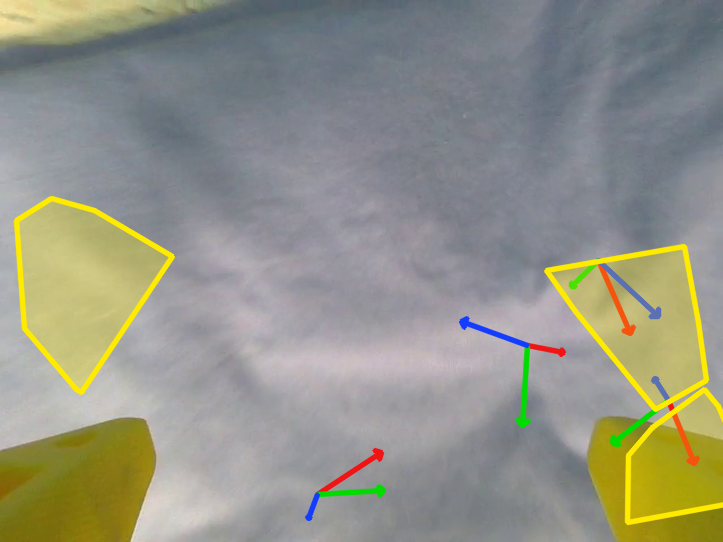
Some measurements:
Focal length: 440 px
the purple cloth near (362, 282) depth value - 5.9 inches
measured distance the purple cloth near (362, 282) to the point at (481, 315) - 1.7 inches
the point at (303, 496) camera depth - 6.4 inches
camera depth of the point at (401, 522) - 6.5 inches
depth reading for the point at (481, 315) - 5.9 inches
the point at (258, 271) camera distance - 5.9 inches
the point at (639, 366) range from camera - 6.0 inches
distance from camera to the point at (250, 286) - 6.0 inches
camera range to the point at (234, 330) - 6.1 inches
